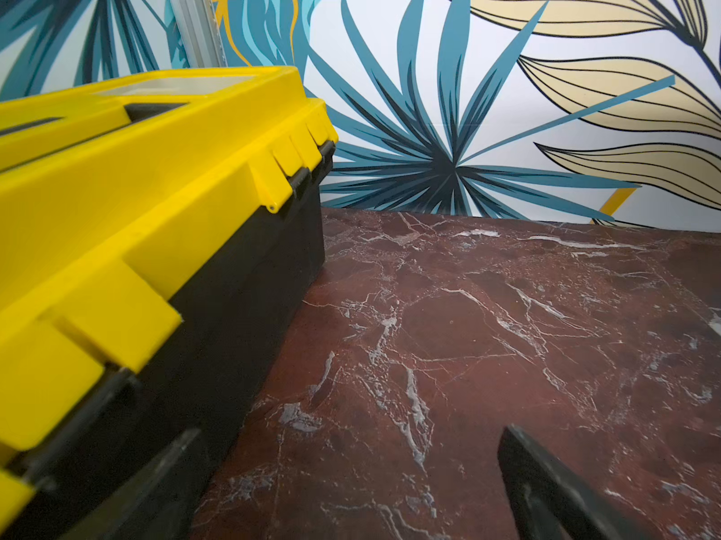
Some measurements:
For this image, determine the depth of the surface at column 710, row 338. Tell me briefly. The z-distance from the camera to the surface at column 710, row 338 is 10.1 in.
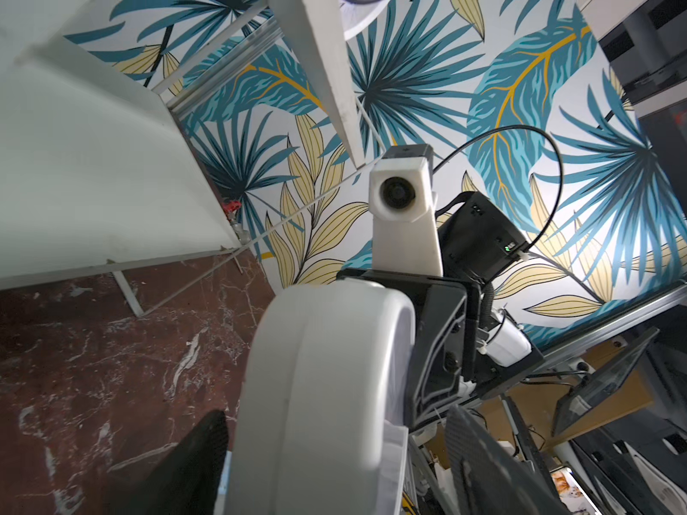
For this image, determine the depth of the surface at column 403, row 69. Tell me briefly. The z-distance from the camera to the surface at column 403, row 69 is 28.3 in.
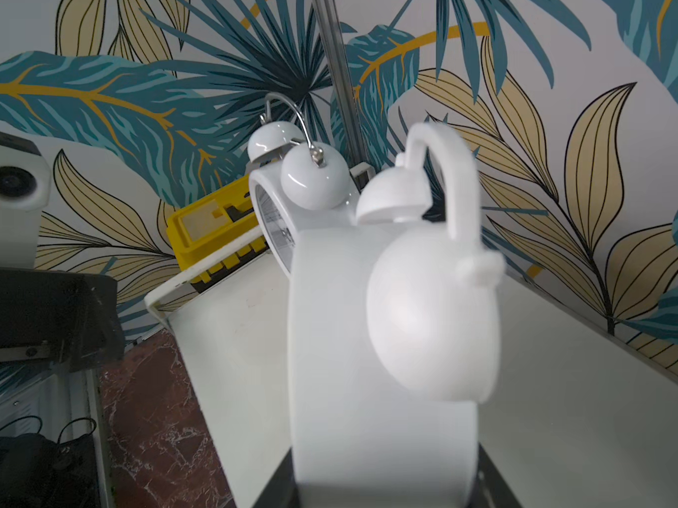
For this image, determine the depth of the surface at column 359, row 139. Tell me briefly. The z-distance from the camera to the surface at column 359, row 139 is 34.2 in.
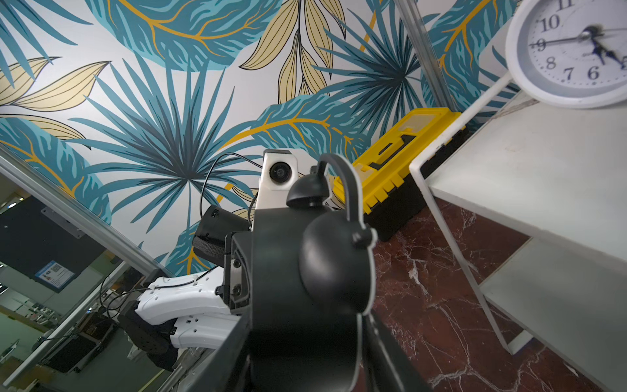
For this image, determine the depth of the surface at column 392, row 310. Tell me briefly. The z-distance from the camera to the surface at column 392, row 310 is 19.2 in.
